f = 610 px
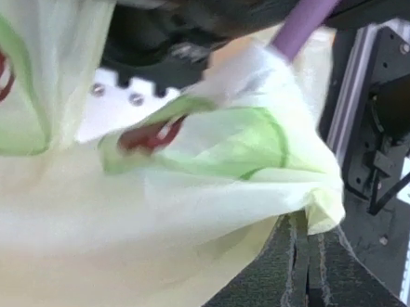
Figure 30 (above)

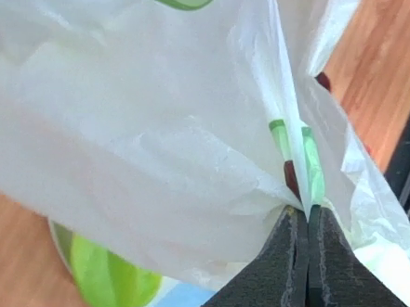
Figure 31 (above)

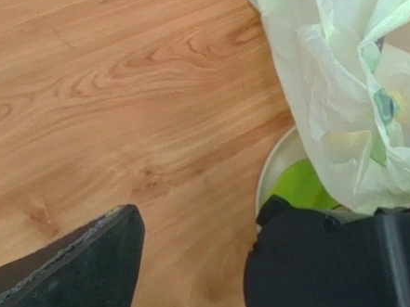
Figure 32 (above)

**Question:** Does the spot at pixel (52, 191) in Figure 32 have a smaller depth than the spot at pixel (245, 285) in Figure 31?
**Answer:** no

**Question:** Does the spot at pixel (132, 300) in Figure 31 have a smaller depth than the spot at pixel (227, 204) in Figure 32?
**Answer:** yes

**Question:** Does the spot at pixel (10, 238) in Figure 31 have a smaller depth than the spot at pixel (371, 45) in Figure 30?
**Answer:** yes

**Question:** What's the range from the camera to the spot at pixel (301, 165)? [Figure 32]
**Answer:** about 52.3 centimeters

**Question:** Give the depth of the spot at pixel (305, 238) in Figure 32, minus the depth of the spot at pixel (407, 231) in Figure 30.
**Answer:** -36.3 centimeters

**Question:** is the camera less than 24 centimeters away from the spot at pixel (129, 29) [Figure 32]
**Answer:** no

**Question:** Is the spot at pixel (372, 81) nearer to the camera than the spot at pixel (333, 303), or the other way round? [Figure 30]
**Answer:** the spot at pixel (333, 303)

